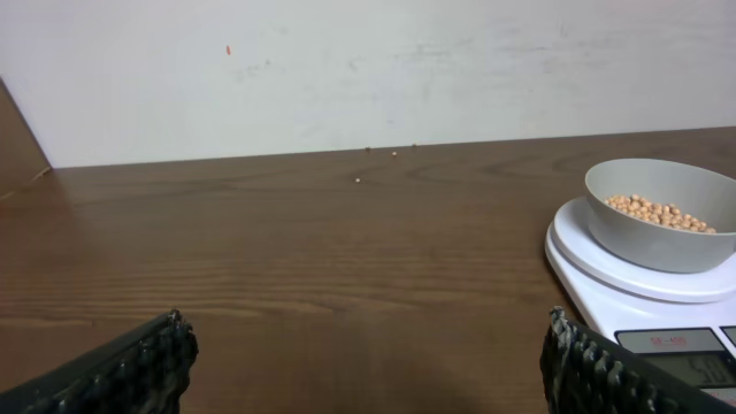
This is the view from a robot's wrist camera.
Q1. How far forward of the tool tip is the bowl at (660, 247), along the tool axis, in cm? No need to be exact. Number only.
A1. 15

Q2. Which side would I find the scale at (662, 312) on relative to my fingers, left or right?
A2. right

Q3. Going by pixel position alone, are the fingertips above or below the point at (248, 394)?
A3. Above

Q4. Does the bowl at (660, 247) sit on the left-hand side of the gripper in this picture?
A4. No

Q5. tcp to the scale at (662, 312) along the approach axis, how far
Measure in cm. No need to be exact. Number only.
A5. 14

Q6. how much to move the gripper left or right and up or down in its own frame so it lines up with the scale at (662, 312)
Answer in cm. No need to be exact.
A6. 21 right, 11 down

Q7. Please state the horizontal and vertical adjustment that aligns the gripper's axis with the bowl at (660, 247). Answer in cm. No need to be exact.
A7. 21 right, 7 down

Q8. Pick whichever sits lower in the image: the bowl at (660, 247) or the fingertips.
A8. The fingertips

